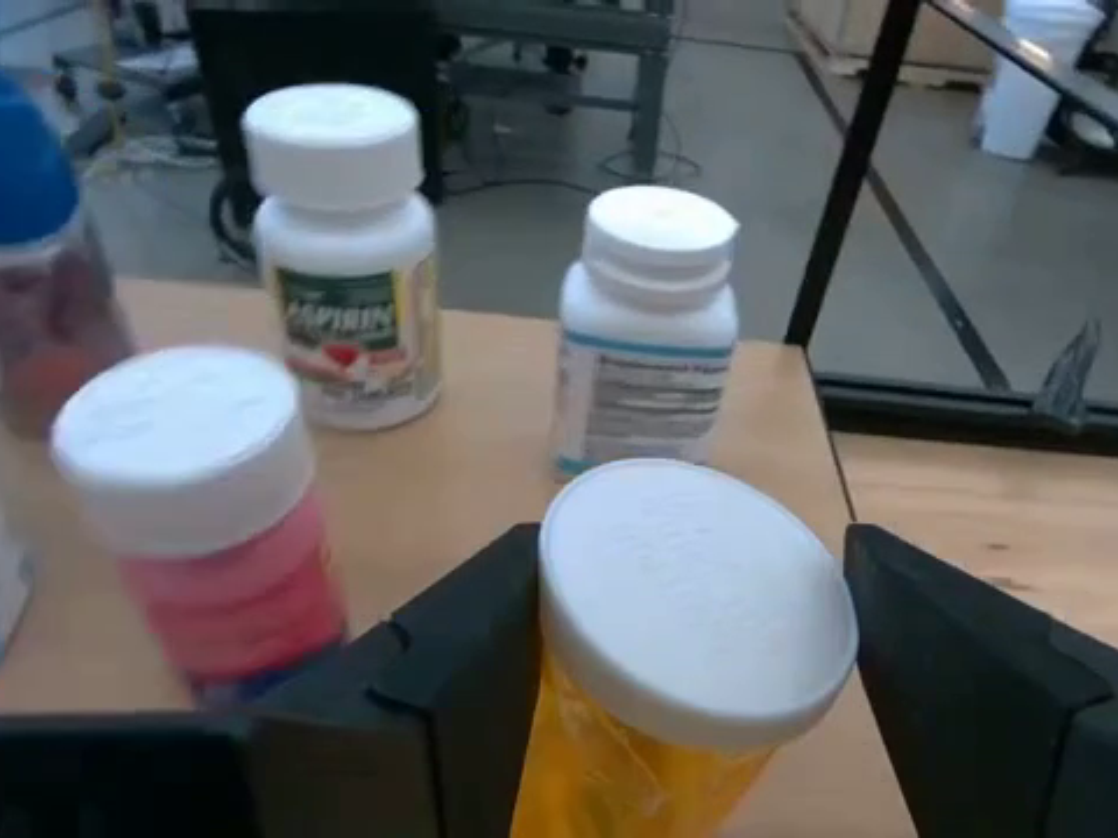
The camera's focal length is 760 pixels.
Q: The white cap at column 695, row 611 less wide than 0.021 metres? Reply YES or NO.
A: NO
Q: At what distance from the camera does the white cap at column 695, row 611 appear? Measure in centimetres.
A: Approximately 9.4 centimetres
